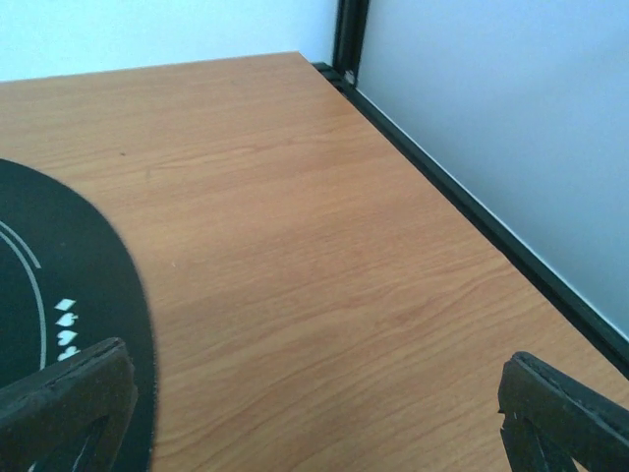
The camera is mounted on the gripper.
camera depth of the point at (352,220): 275mm
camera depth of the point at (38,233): 243mm
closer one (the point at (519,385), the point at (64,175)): The point at (519,385)
